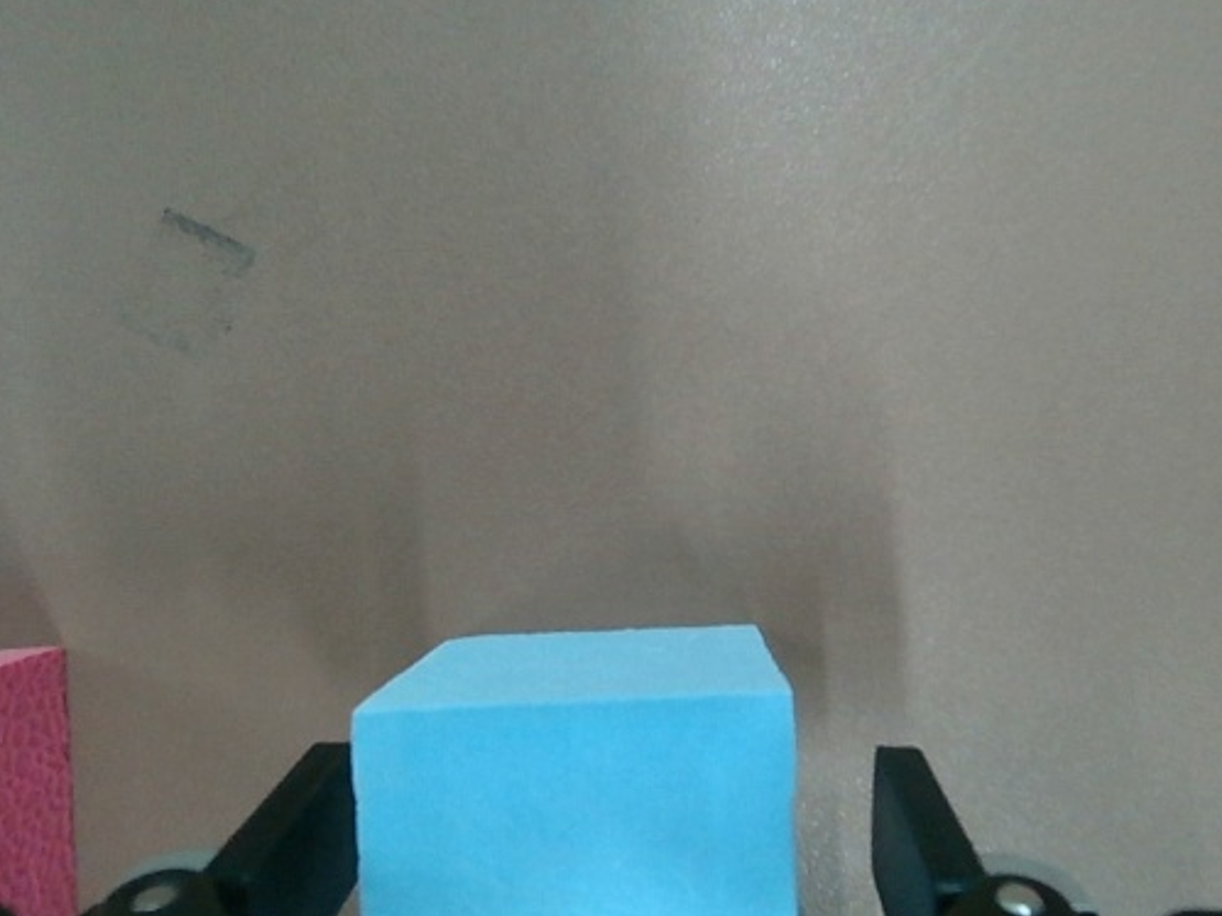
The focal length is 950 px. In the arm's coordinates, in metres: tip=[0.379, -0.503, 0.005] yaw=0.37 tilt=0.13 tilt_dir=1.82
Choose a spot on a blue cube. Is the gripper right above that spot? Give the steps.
Blue cube: at (576, 821)
Going straight down, the gripper lands at: (616, 807)
Error right in the image ~ -0.003 m
Error up in the image ~ 0.014 m
Image right, in the arm's axes = (cos(yaw), sin(yaw)) = (cos(0.37), sin(0.37)) = (0.932, 0.362)
Image up, in the arm's axes = (-sin(yaw), cos(yaw)) = (-0.362, 0.932)
Move = error right * image right + error up * image up = -0.003 * (0.932, 0.362) + 0.014 * (-0.362, 0.932) = (-0.008, 0.012) m
Goal = tip + move = (0.379, -0.503) + (-0.008, 0.012) = (0.371, -0.491) m
Length of the move = sqrt((-0.008)**2 + 0.012**2) = 0.014 m
Lined up (within 0.02 m)? 0.014 < 0.02, so yes
